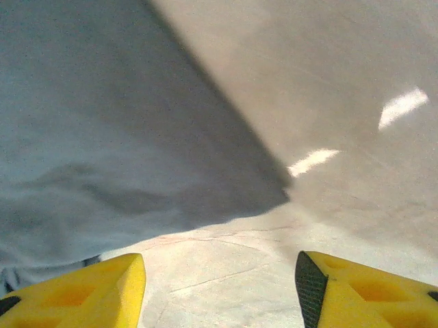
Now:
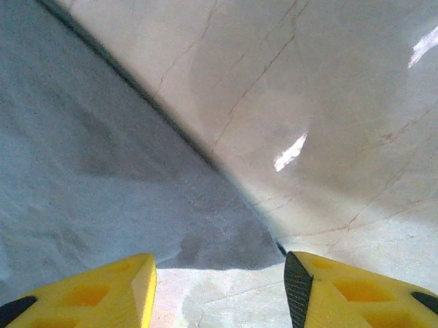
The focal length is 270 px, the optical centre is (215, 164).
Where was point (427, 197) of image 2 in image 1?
[342, 208]
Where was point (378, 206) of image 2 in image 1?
[312, 211]
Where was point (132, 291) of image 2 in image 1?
on the gripper
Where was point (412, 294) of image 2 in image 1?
on the gripper
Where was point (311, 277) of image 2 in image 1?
on the gripper
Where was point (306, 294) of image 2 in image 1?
on the gripper
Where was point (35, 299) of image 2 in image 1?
on the gripper
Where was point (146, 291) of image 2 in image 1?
on the gripper
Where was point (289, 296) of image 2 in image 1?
on the gripper
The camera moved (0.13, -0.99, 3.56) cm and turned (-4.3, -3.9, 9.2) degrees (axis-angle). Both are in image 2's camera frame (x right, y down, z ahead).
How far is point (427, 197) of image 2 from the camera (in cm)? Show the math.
Match in image 1: (342, 208)
Lens distortion: small
Corrected for the turn = (342, 208) rotated by (4.3, 3.9, -9.2) degrees = (368, 166)
Shift in x = 368 - 427 = -59 px
Pixels from centre = 368 - 215 = 153 px
Depth = (focal length · move right - pixels from centre · move ahead) / shift = (270 · 0.13 - 153 · 3.56) / (-59) = (35.1 - 544.68) / (-59) = -509.58 / (-59) = 8.6 cm
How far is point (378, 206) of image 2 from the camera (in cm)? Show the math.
Match in image 1: (312, 211)
Lens distortion: small
Corrected for the turn = (312, 211) rotated by (4.3, 3.9, -9.2) degrees = (337, 174)
Shift in x = 337 - 378 = -41 px
Pixels from centre = 337 - 215 = 122 px
Depth = (focal length · move right - pixels from centre · move ahead) / shift = (270 · 0.13 - 122 · 3.56) / (-41) = (35.1 - 434.32) / (-41) = -399.22 / (-41) = 9.7 cm
